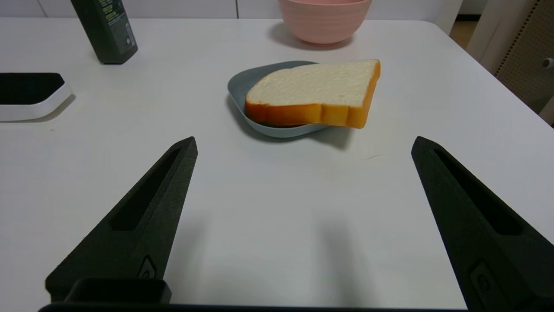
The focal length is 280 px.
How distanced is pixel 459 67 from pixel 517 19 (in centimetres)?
107.2

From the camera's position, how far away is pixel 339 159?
0.879 feet

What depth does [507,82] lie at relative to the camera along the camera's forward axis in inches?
50.63

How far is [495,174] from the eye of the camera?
0.830 ft

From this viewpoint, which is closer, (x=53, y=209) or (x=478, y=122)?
(x=53, y=209)

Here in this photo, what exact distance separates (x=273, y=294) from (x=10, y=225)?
0.691 ft

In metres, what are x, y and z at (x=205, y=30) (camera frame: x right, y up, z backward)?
(-0.140, 0.241, -0.528)

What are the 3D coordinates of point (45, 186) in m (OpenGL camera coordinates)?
(-0.206, -0.025, -0.244)

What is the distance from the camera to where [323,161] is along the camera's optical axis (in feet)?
0.869

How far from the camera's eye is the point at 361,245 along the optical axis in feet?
0.665

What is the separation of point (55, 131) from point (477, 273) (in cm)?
37.7

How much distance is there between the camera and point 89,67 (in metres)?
0.414

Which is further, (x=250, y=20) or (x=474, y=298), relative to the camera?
(x=250, y=20)

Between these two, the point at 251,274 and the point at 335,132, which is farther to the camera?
the point at 335,132

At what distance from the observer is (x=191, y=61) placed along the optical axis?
426 mm

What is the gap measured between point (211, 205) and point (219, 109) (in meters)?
0.141

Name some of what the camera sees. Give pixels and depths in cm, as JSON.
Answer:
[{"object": "empty pink bowl", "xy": [324, 19], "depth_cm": 40.6}, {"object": "black-topped white block", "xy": [30, 92], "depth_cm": 30.7}, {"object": "black pump bottle", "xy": [105, 30], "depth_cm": 38.1}, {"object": "grey-blue oval tray", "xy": [242, 82], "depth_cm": 33.4}]

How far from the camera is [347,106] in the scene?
237 millimetres
